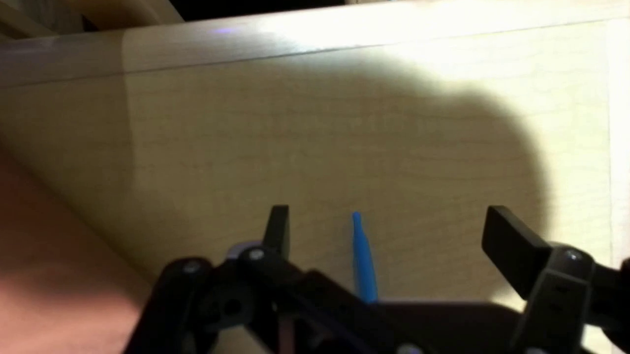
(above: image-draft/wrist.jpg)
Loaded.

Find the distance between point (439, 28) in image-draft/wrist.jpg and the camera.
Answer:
about 191mm
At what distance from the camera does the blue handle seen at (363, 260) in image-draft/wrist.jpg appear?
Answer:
about 203mm
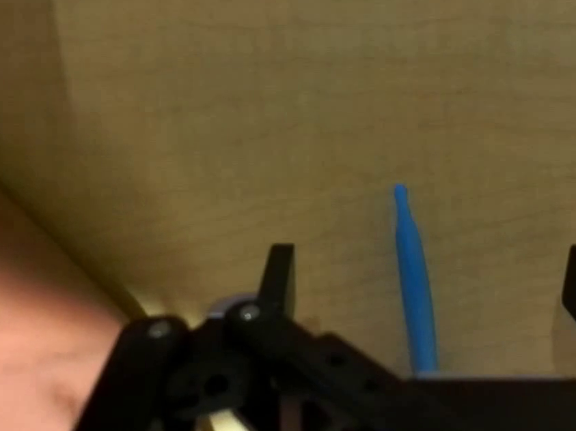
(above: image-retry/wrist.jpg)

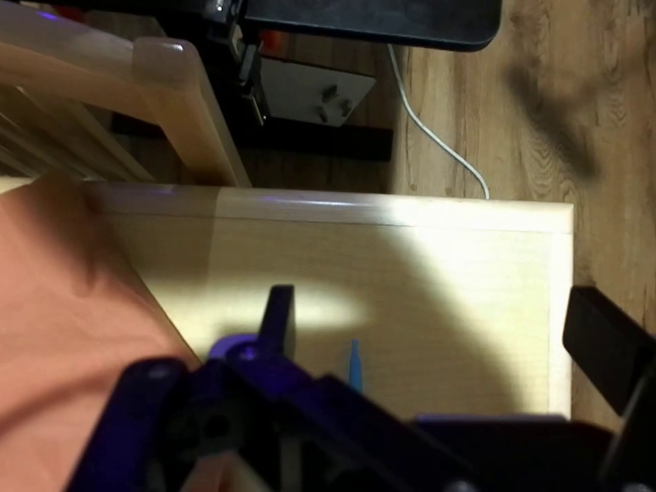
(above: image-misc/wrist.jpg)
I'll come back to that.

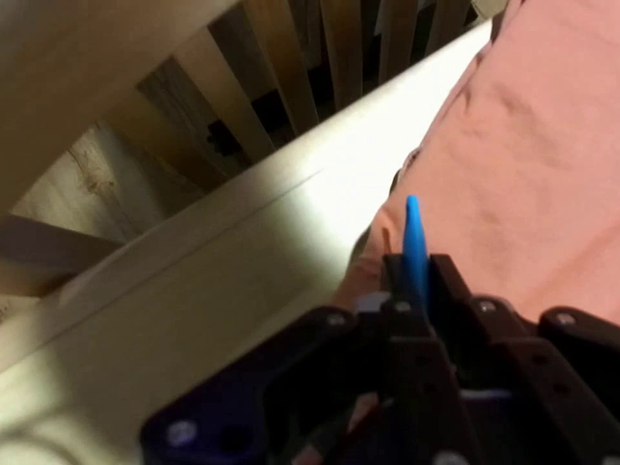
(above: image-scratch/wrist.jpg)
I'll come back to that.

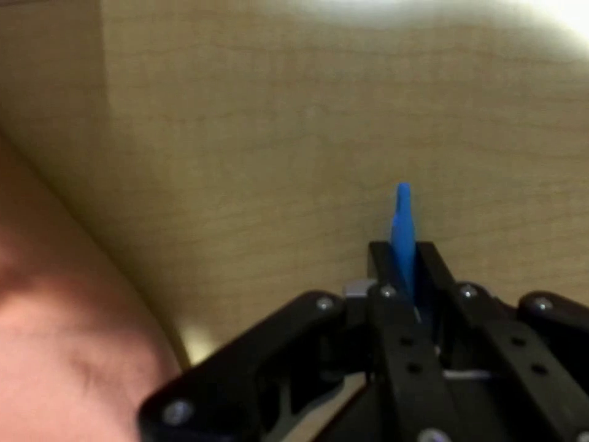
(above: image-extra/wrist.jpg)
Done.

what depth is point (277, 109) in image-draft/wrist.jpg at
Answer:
about 192mm
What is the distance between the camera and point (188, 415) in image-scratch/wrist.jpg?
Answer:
about 89mm
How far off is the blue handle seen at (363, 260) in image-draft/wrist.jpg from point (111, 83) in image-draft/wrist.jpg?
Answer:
about 163mm
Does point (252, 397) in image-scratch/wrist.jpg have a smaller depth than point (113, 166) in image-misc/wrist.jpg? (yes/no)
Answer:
yes
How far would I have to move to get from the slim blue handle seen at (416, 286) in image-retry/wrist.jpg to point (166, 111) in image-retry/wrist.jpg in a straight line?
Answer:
about 108mm
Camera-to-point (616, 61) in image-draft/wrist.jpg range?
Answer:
about 201mm
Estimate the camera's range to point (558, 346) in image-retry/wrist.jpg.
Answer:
about 177mm
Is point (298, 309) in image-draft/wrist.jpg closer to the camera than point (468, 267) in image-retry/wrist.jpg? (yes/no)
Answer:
yes
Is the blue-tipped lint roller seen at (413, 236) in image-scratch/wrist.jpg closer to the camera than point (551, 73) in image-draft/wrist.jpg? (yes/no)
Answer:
yes
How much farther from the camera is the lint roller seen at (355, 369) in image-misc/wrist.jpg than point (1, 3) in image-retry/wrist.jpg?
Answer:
194mm
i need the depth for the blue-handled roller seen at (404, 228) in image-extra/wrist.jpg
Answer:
about 161mm
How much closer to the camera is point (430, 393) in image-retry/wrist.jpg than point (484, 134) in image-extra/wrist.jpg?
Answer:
85mm
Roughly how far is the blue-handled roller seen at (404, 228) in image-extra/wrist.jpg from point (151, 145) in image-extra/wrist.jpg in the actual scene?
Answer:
about 108mm
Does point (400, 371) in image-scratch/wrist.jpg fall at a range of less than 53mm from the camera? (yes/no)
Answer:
no
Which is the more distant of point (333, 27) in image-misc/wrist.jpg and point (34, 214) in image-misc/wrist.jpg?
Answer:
point (333, 27) in image-misc/wrist.jpg
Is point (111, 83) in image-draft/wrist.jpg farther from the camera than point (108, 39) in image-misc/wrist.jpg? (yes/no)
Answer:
no
